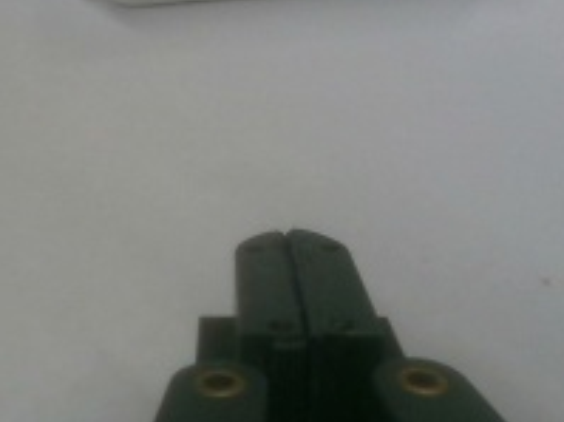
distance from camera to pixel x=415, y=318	171 millimeters.
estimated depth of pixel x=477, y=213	196 millimeters.
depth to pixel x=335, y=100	219 millimeters.
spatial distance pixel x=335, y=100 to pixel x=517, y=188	66 millimeters.
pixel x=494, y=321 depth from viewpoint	174 millimeters.
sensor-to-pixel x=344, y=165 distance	202 millimeters.
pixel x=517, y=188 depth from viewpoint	204 millimeters.
